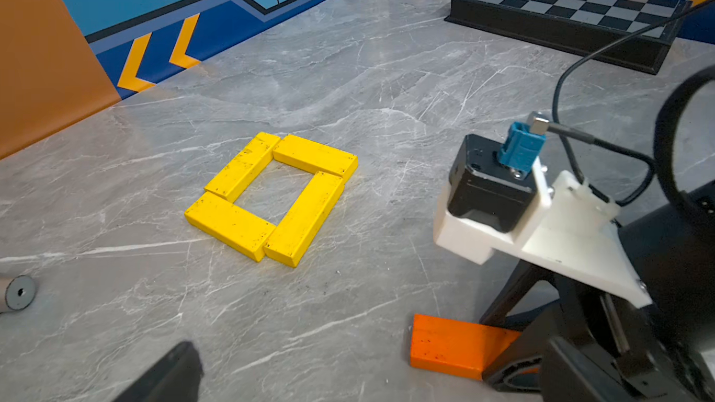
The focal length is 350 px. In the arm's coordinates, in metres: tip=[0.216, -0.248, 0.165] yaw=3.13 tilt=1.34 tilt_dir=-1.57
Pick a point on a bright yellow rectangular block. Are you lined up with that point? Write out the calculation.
Bright yellow rectangular block: at (301, 225)
Going straight down, the gripper lands: below the picture
Gap right in the picture ~ -0.070 m
Gap up in the picture ~ 0.160 m
Picture right, in the arm's axes = (cos(yaw), sin(yaw)) = (cos(3.13), sin(3.13)) = (-1.000, 0.012)
Picture up, in the arm's axes = (-sin(yaw), cos(yaw)) = (-0.012, -1.000)
Move = gap right * picture right + gap up * picture up = -0.070 * (-1.000, 0.012) + 0.160 * (-0.012, -1.000) = (0.068, -0.161) m
Goal = tip + move = (0.216, -0.248) + (0.068, -0.161) = (0.284, -0.409) m
Distance to move = sqrt(0.068**2 + (-0.161)**2) = 0.175 m
Lined up (within 0.02 m)? 0.175 >= 0.02, so no
